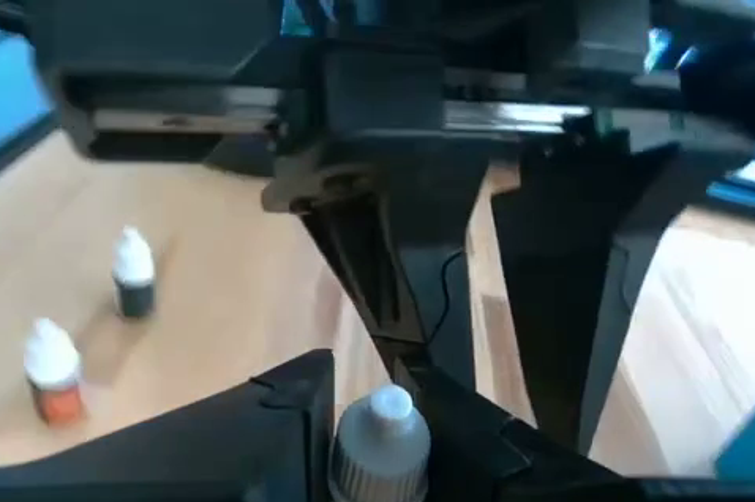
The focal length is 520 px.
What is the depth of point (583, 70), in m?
0.110
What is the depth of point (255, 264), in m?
0.322
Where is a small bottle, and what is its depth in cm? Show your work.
Pixel: (127, 251)
Opposite edges: (112, 273), (154, 273)
Apparent span = 154 − 112 = 42 px
True span ≈ 1.9 cm
Distance from the camera = focal length × true span / apparent span = 520 × 1.9 / 42 = 23.5 cm
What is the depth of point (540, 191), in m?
0.154
